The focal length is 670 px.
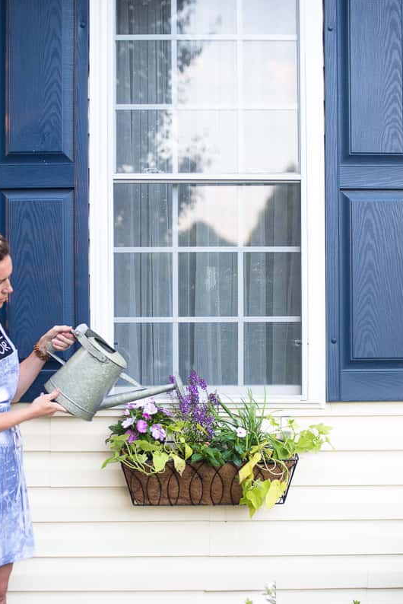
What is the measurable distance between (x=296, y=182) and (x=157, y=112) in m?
0.64

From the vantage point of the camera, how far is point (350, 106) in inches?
105

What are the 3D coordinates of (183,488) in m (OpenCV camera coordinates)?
(-0.07, 0.70, 2.48)

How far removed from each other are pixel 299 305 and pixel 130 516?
1076 mm

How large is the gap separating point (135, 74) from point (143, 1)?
0.98 feet

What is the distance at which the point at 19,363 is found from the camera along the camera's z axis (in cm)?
249

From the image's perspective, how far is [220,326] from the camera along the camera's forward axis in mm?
2711

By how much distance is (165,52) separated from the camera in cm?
275

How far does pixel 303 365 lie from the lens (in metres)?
2.65

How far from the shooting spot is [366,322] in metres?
2.62

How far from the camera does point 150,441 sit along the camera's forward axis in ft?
8.01

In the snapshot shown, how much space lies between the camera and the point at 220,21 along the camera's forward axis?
9.03ft

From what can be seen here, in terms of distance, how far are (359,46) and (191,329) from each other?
4.30ft

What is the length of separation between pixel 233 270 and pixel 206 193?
0.33m

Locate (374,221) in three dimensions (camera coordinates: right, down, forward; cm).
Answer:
(68, -32, 264)

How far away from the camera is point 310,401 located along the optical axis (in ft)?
8.60

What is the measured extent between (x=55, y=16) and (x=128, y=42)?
30cm

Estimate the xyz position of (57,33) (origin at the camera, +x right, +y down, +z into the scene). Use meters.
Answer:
(-0.56, -1.05, 2.64)
